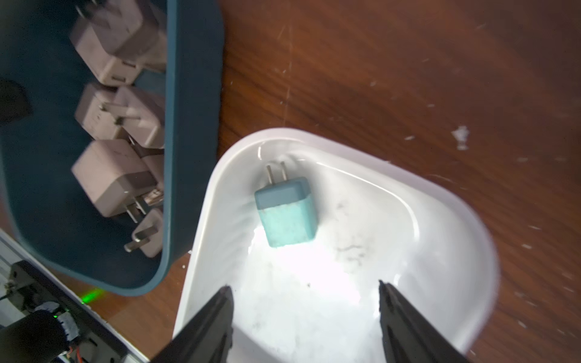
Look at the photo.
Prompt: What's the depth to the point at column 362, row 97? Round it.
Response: approx. 15 centimeters

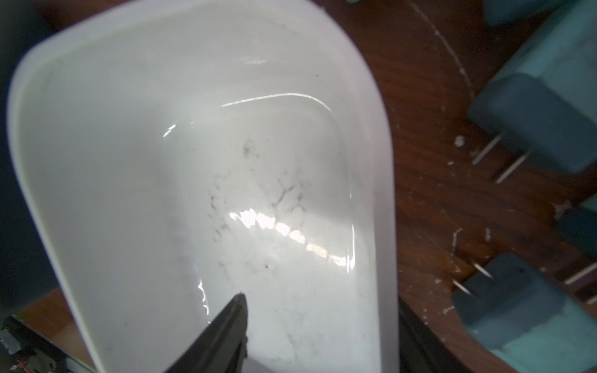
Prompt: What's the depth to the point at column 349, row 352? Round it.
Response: approx. 15 centimeters

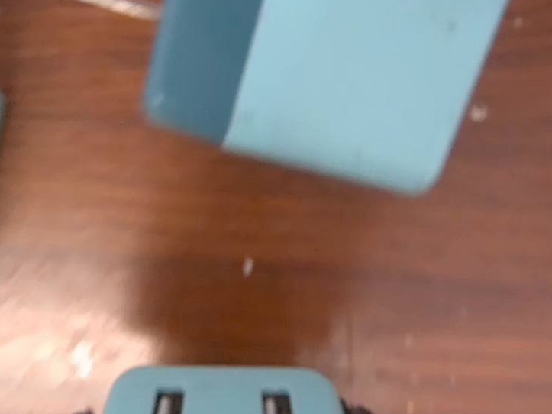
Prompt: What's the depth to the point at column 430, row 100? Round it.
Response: approx. 8 centimeters

